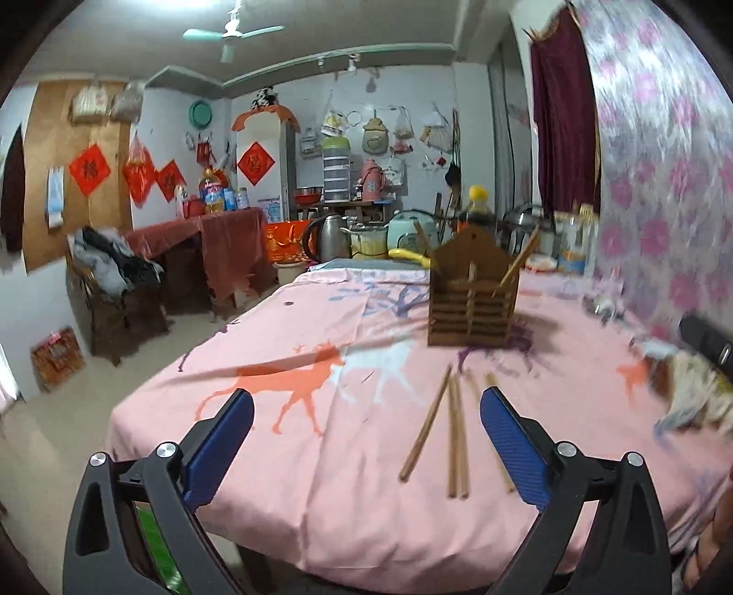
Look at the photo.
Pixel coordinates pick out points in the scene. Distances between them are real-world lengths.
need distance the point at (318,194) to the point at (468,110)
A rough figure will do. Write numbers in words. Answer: one hundred fifty-six centimetres
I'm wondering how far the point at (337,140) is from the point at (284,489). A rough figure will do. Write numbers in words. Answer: two hundred fifty-one centimetres
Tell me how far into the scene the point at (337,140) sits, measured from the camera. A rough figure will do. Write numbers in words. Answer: two hundred ten centimetres
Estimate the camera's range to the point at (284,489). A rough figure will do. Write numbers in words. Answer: twenty-one centimetres
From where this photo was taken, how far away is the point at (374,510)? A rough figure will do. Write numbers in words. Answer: twenty centimetres
